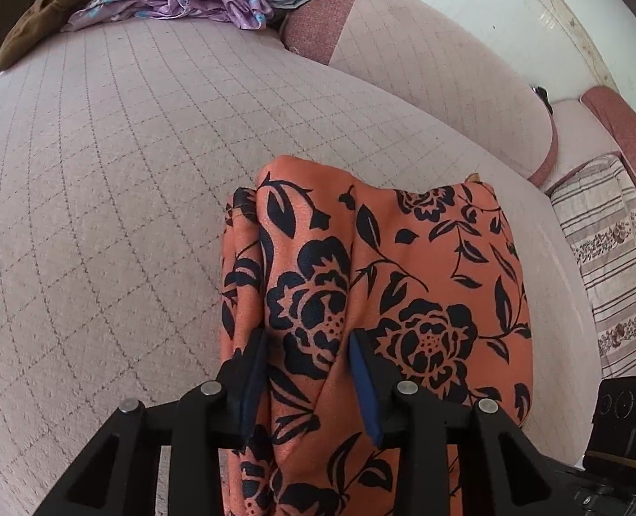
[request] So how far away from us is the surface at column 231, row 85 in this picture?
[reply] 259 millimetres
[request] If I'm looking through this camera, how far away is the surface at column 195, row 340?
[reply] 135 millimetres
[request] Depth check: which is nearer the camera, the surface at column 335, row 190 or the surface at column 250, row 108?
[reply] the surface at column 335, row 190
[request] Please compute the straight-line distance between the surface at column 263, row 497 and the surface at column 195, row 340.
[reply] 89 millimetres
